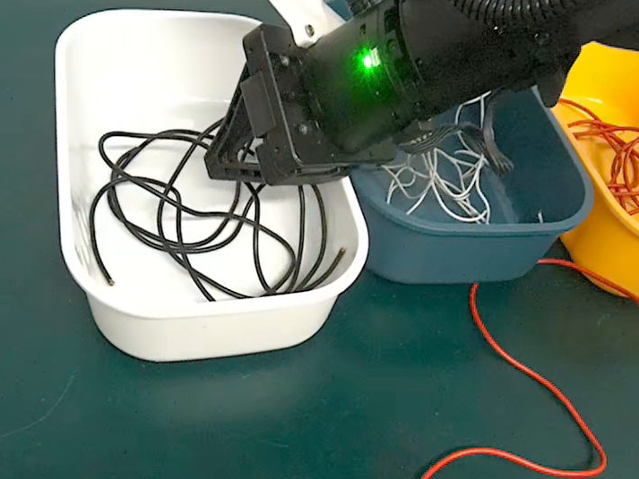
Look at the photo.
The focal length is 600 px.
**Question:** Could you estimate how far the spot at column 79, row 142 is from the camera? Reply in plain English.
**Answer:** Roughly 38.9 cm.

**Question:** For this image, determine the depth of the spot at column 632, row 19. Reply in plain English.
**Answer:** The camera is 21.2 cm from the spot at column 632, row 19.

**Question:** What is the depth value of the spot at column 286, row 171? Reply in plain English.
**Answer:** 30.6 cm, roughly.

